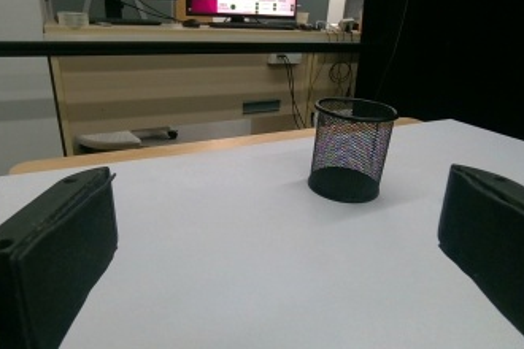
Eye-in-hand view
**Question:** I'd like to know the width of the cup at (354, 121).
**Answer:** 7.3 centimetres

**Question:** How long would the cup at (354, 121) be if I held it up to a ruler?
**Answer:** 12.7 centimetres

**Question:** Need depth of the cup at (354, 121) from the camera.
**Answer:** 34.3 centimetres

